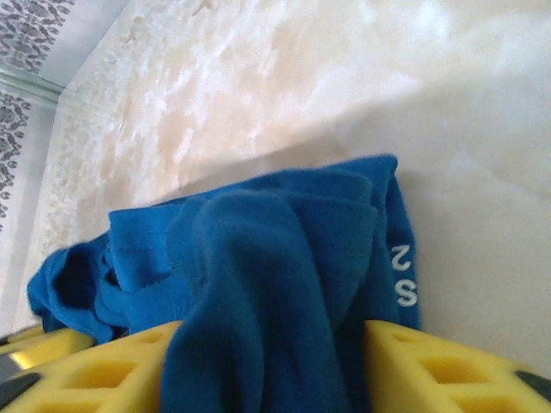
Q1. In this picture, how far from the camera is the point at x=243, y=365? Answer in a sentence.
A1. The point at x=243, y=365 lies at roughly 71mm from the camera.

Q2. Give me the depth of the point at x=504, y=132. Answer in a sentence.
A2. The camera sees the point at x=504, y=132 at a depth of 89mm.

Q3. So is the point at x=539, y=202 further from the camera than 45mm, would you say? Write 1 for yes and 0 for no.
A3. 1

Q4. What's the camera depth reading for the point at x=380, y=246? Answer in a sentence.
A4. The point at x=380, y=246 appears at a camera distance of 92mm.

Q5. Between the point at x=442, y=218 and the point at x=7, y=179, how far is it? Answer in a sentence.
A5. The point at x=7, y=179 and the point at x=442, y=218 sit about 752mm from each other.

Q6. Which one is farther, camera-wise: the point at x=7, y=179 or the point at x=442, y=218? Answer in a sentence.
A6. Given the point at x=7, y=179 and the point at x=442, y=218, the farther one from the lens is the point at x=7, y=179.

Q7. The point at x=539, y=202 to the point at x=380, y=246, how far? Answer in a sentence.
A7. The actual distance between the point at x=539, y=202 and the point at x=380, y=246 is close to 39mm.

Q8. distance from camera to the point at x=412, y=190? Answer in a sentence.
A8. The z-distance from the camera to the point at x=412, y=190 is 104mm.

